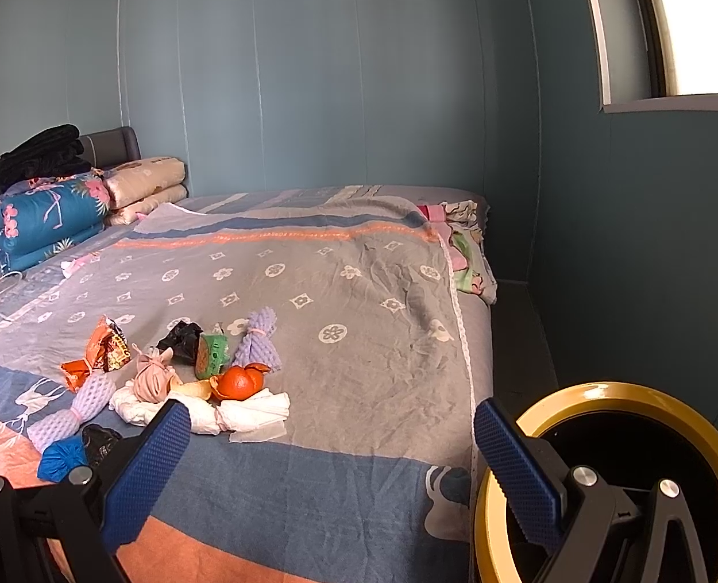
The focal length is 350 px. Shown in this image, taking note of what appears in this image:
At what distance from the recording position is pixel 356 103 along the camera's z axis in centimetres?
161.1

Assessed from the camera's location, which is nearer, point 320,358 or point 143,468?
point 143,468

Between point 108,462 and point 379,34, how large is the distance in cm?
188.9

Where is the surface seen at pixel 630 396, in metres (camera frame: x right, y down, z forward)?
(0.267, 0.099, 0.258)

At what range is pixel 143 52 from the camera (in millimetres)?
1730

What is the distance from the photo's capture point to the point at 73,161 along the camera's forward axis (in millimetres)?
1252

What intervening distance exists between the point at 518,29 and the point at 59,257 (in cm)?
237.3

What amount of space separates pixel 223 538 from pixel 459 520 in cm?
19.5

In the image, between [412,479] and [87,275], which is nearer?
[412,479]

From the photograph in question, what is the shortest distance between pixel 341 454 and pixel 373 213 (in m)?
0.751

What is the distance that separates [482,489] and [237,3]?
235.6 centimetres

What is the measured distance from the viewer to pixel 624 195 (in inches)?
24.46

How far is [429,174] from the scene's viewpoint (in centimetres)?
167.0

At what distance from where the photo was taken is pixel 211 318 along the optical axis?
0.589 metres

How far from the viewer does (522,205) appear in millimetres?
1590

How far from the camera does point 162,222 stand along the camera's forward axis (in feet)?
3.751

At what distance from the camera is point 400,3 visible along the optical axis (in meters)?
1.305

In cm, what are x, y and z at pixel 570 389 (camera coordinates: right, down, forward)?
(19.5, 8.7, 27.4)

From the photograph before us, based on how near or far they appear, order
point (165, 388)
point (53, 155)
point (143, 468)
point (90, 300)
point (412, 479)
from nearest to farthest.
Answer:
point (143, 468), point (412, 479), point (165, 388), point (90, 300), point (53, 155)

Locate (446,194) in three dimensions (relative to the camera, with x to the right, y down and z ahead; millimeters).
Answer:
(397, -436, 1518)

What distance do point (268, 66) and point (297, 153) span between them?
546mm

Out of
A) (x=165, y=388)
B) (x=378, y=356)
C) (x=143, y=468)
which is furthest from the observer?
(x=378, y=356)

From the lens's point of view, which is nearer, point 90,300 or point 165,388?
point 165,388
